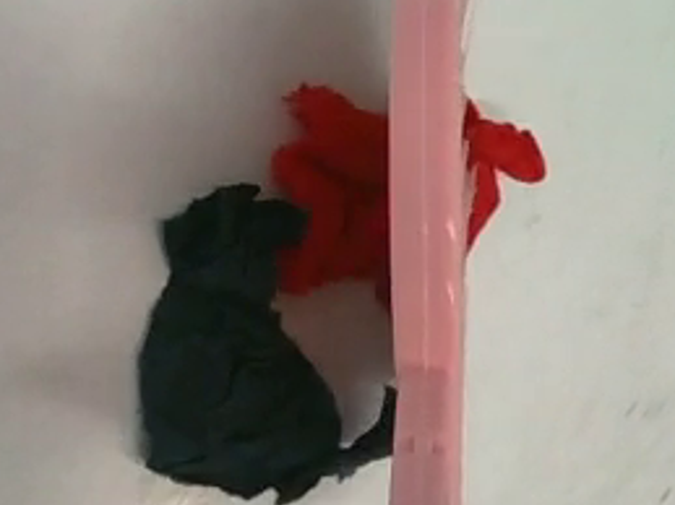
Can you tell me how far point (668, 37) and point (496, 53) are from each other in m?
0.076

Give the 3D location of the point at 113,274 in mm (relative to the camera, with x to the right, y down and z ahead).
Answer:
(-44, 5, 231)

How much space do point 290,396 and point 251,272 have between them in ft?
0.100

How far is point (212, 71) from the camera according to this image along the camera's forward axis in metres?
0.241

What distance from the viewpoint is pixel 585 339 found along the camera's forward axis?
337mm

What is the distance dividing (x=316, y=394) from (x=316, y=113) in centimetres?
6.4

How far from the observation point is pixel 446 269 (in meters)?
0.152

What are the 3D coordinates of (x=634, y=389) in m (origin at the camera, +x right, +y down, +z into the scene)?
(0.097, 0.044, 0.358)

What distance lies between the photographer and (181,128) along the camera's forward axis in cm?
23.7

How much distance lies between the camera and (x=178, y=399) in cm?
24.2

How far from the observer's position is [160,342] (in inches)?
9.42

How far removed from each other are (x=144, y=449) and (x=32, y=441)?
2.5 cm

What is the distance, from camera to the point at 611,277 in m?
0.340

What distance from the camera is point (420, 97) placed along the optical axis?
16.3 centimetres

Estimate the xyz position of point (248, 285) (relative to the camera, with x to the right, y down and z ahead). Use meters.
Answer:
(-0.018, 0.008, 0.248)

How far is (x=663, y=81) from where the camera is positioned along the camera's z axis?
342 mm
